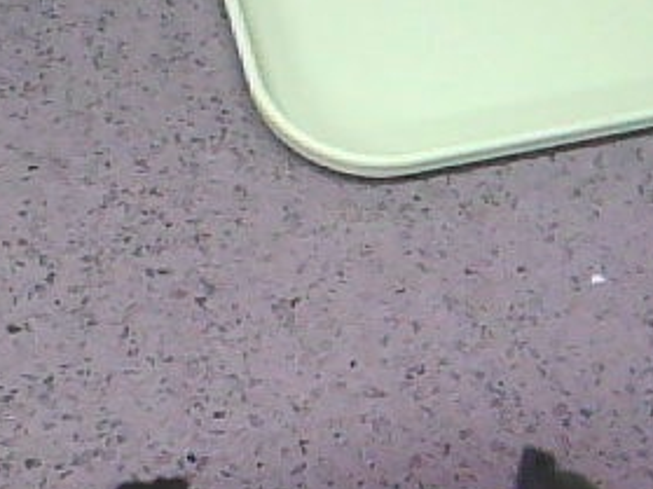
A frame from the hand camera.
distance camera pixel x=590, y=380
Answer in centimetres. Approx. 27.5 cm
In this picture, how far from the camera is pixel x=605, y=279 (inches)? Approx. 11.4 in
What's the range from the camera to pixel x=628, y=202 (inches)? Approx. 11.8 in
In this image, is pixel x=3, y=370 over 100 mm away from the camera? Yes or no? Yes
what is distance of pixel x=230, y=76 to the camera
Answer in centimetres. Approx. 31.1 cm
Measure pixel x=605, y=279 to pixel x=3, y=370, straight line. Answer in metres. Approx. 0.148 m
